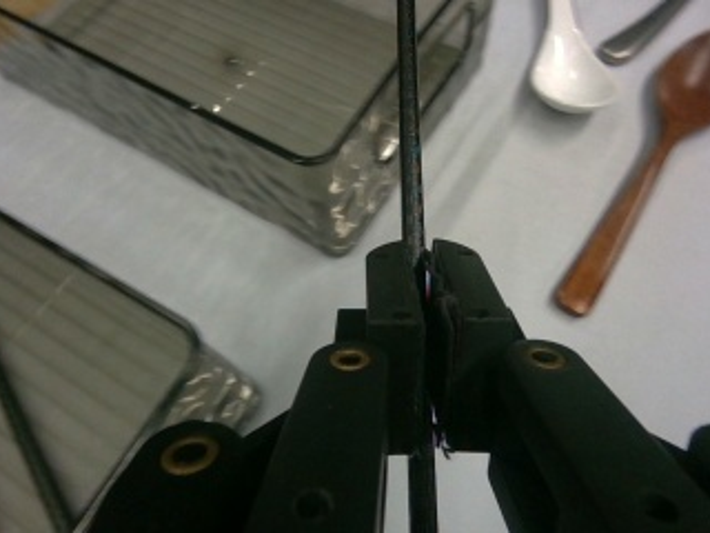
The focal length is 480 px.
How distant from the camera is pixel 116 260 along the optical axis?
241 millimetres

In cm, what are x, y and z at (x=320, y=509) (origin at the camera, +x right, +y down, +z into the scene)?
(-0.4, 2.6, 5.1)

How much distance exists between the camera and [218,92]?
0.918 ft

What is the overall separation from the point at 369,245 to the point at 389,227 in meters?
0.01

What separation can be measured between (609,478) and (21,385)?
24.3cm

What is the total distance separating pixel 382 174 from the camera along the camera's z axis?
0.21 m

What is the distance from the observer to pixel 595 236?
0.22m

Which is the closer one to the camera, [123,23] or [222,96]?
[222,96]

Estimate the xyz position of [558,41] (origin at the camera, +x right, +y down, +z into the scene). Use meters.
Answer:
(0.113, -0.125, 0.262)

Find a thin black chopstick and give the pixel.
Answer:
[411, 134]

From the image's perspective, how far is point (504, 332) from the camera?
78mm

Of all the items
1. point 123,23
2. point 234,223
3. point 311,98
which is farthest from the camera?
point 123,23

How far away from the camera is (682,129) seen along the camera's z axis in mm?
234

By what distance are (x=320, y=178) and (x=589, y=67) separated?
0.586 feet

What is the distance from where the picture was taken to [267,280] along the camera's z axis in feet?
0.75

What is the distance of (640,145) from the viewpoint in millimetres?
242

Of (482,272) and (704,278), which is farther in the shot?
(704,278)

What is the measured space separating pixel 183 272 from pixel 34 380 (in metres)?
0.08
